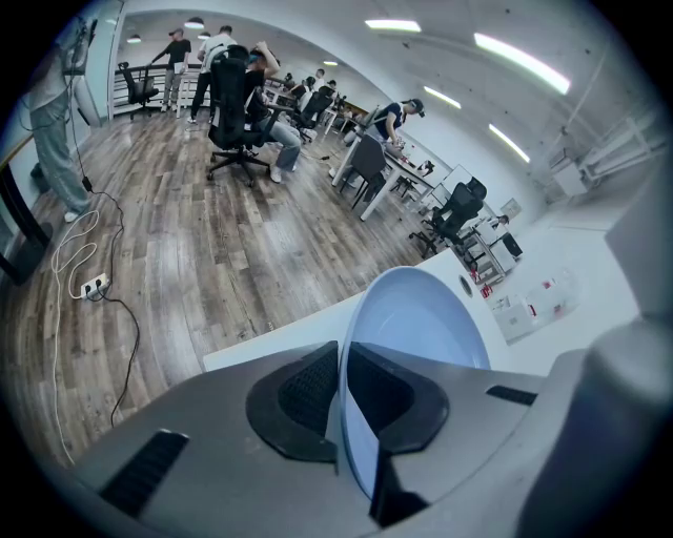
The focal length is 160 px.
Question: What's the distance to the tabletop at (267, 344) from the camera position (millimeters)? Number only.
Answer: 115

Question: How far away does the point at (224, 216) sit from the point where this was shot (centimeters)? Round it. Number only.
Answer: 96

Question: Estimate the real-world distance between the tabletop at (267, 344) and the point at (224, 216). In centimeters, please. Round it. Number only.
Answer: 122

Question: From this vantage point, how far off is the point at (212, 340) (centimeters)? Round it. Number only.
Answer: 58

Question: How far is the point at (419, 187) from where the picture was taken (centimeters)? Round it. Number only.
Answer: 442

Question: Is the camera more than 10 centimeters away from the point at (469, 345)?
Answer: Yep.

